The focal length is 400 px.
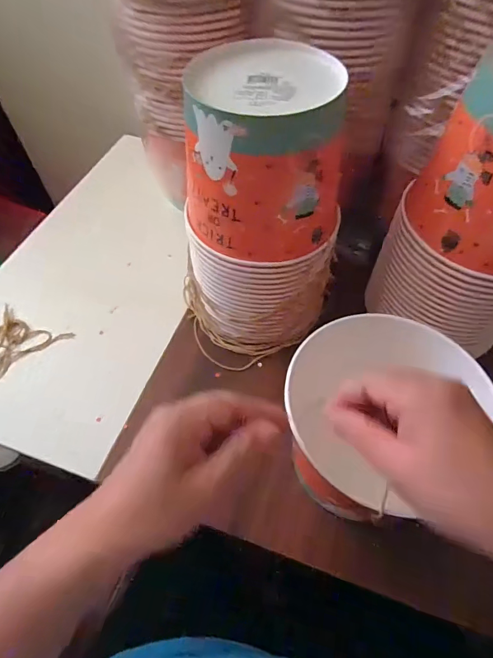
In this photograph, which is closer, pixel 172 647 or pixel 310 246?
pixel 310 246

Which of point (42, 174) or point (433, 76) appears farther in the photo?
point (42, 174)

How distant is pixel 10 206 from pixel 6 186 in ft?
0.179

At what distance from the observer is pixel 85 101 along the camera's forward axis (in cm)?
110.6

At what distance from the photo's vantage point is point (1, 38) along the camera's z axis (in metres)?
0.896

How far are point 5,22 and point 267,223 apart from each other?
38.33 inches

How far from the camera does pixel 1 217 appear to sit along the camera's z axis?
42.92 inches

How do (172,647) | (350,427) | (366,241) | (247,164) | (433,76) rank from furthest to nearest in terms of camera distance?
(366,241) → (172,647) → (433,76) → (247,164) → (350,427)

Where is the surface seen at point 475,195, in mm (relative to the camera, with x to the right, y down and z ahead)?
(185, -108, 319)

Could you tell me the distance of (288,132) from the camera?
11.79 inches

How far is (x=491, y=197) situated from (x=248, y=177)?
0.632 feet

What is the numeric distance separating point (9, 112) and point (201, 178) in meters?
0.928

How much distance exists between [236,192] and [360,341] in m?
0.163

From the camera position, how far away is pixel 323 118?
30.4 cm

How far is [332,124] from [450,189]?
0.115 metres

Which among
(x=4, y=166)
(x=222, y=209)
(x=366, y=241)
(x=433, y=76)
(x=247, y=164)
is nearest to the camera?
(x=247, y=164)

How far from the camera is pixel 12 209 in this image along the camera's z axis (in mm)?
1116

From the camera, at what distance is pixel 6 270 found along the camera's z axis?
1.882ft

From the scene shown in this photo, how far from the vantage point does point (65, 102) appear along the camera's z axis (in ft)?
3.517

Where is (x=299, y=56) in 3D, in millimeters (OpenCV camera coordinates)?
(45, -233, 338)

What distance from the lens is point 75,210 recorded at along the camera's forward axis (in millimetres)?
673

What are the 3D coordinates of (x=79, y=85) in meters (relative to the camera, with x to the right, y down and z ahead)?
(-0.451, -0.655, 1.071)

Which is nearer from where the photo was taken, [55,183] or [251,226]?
[251,226]
